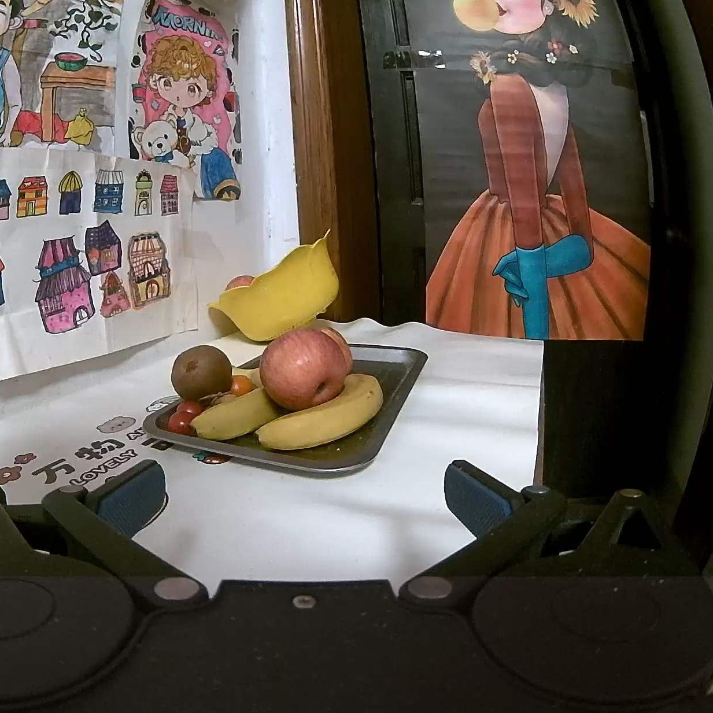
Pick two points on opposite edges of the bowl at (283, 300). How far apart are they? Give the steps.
True size ~ 17.2 cm
Edge pixels: (233, 323), (335, 268)
Size in the image = sqrt((335 - 233)**2 + (323 - 268)**2) = 116 px
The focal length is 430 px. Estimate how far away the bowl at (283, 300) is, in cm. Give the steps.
Depth = focal length * true size / size in the image = 430 * 17.2 / 116 = 63.8 cm
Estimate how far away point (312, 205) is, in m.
0.767
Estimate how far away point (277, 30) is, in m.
0.690
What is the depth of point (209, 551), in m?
0.216
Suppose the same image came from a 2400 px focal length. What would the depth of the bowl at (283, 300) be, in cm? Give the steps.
Depth = focal length * true size / size in the image = 2400 * 17.2 / 116 = 355.9 cm
